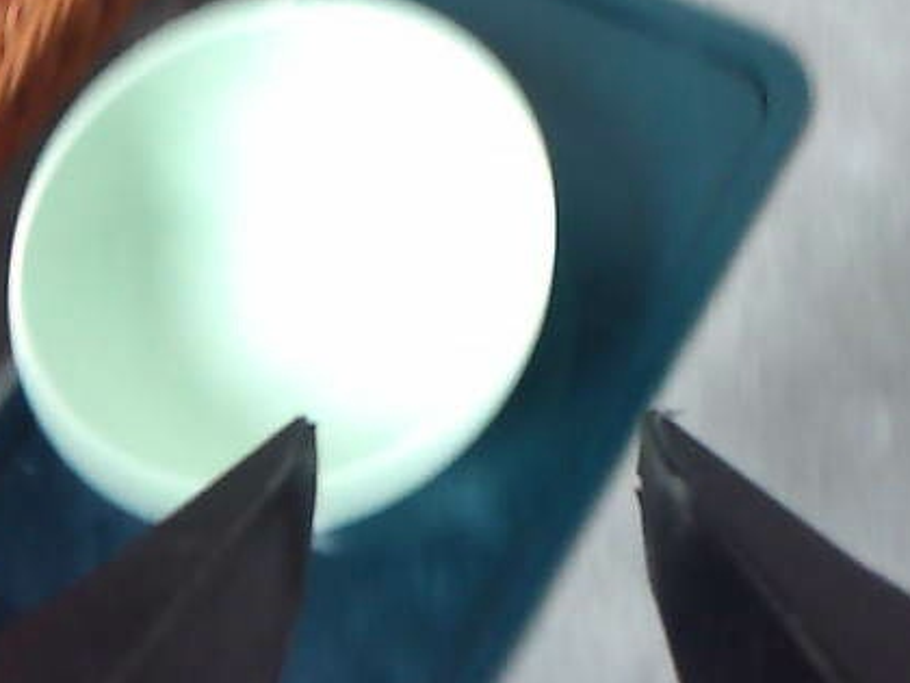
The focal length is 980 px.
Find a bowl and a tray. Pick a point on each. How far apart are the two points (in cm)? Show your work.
Bowl: pixel (289, 215), depth ≈ 28.4 cm
Tray: pixel (668, 107), depth ≈ 29.5 cm
Gap in the image plane ≈ 11.7 cm
Depth gap = 29.5 − 28.4 = 1.1 cm
Straight-line distance = √(gap in the image plane² + depth gap²) = √(11.7² + 1.1²) = 11.8 cm
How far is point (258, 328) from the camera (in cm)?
28.2
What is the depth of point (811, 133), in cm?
29.1
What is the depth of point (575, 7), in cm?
31.1
